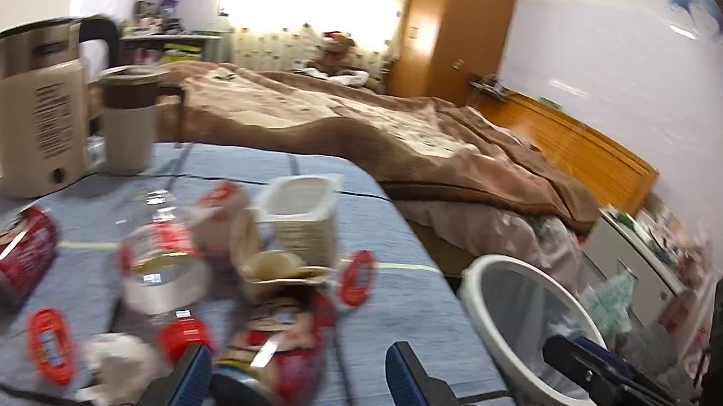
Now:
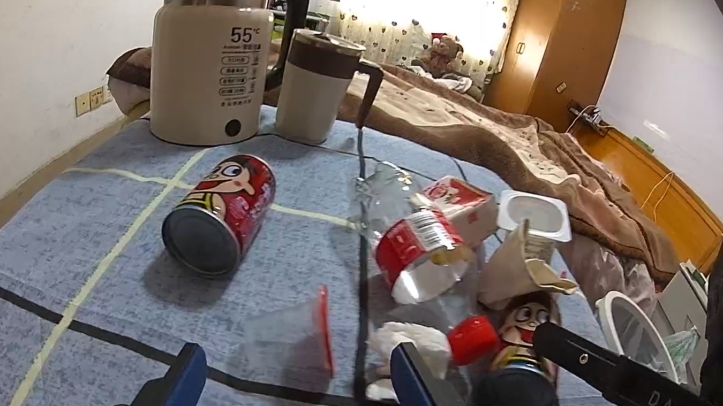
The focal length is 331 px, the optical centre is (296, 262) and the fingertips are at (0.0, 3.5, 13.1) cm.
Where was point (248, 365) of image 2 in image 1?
[20, 377]
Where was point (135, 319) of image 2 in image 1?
out of view
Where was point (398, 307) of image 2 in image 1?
[147, 319]
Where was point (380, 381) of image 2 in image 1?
[92, 387]
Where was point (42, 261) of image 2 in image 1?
out of view
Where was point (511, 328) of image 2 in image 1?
[239, 329]
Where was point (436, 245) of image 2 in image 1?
[143, 258]
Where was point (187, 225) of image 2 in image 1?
out of view
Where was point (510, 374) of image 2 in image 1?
[213, 380]
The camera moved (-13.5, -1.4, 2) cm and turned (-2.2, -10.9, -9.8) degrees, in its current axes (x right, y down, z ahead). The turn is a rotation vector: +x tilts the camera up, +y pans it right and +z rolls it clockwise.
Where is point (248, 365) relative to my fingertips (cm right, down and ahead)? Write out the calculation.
In image 1: (20, 377)
Lens distortion: too large to triangulate
Depth by eye ~ 16.2 cm
Right of the camera ~ -2.5 cm
Down from the camera ~ 5.3 cm
Offset = (right, down, depth) - fingertips = (-2.5, 5.3, 16.2) - (0.0, 3.5, 13.1) = (-2.5, 1.8, 3.1) cm
If I closed now, would that point be between the fingertips? no
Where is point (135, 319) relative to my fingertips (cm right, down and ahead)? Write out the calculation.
In image 1: out of view, so can't triangulate
Depth by eye ~ 16.4 cm
Right of the camera ~ -8.8 cm
Down from the camera ~ 3.1 cm
Offset = (right, down, depth) - fingertips = (-8.8, 3.1, 16.4) - (0.0, 3.5, 13.1) = (-8.8, -0.4, 3.3) cm
If I closed now, would that point be between the fingertips? no
